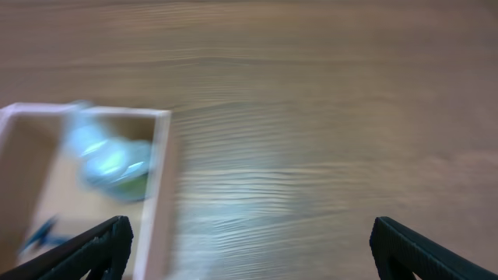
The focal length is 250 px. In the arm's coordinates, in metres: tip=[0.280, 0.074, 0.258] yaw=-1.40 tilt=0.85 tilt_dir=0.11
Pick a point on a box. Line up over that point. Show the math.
Box: pixel (43, 194)
Where the gripper would land: (232, 245)
Offset right in the image ~ -0.269 m
Offset up in the image ~ 0.063 m
Image right, in the arm's axes = (cos(yaw), sin(yaw)) = (cos(-1.40), sin(-1.40)) = (0.170, -0.985)
Image up, in the arm's axes = (-sin(yaw), cos(yaw)) = (0.985, 0.170)
Move = offset right * image right + offset up * image up = -0.269 * (0.170, -0.985) + 0.063 * (0.985, 0.170) = (0.016, 0.276) m
New position = tip + move = (0.280, 0.074) + (0.016, 0.276) = (0.296, 0.350) m
Length of the move = sqrt(0.016**2 + 0.276**2) = 0.276 m
Lined up before the move (within 0.02 m)? 0.276 >= 0.02, so no
